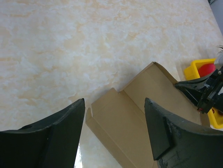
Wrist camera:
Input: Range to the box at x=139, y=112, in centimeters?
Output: Around 43cm.
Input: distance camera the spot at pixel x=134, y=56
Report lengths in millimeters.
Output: Roughly 494mm from the viewpoint.
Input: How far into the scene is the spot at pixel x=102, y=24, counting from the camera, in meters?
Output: 0.49m from the camera.
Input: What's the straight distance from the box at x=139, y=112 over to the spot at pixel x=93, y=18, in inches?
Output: The distance is about 14in.
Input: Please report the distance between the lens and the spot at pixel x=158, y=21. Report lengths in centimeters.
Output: I'd estimate 58cm.
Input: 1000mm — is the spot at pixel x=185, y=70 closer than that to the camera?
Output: Yes.
